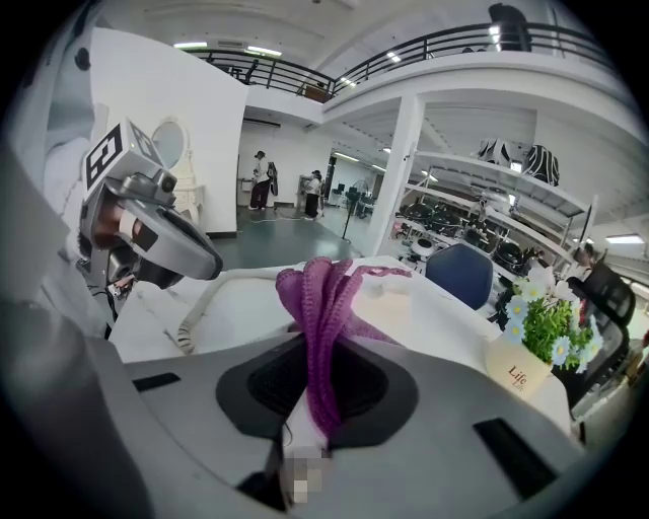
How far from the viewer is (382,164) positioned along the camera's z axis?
491.2cm

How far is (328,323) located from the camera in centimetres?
9.0

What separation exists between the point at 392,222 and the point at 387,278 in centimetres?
181.4

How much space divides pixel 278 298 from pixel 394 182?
1961 mm

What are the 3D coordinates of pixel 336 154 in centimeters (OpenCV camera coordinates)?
(41.9, -337.2, 445.3)

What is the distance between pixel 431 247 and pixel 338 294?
1.942 m

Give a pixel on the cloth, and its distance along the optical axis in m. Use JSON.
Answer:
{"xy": [322, 304], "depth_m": 0.097}

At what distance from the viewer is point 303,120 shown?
2964 millimetres

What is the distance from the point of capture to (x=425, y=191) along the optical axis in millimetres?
1461

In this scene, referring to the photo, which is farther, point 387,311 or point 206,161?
point 206,161

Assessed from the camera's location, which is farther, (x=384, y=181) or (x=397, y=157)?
(x=384, y=181)

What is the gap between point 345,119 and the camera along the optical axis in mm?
2522

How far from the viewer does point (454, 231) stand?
1300 millimetres

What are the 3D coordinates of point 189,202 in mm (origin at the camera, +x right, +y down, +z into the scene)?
(-1413, -582, 1254)

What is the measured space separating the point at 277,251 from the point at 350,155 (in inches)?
177.02

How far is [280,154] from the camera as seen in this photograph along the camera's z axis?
151.35 inches

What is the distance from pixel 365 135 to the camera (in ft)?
11.364

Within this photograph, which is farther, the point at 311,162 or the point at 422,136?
the point at 311,162
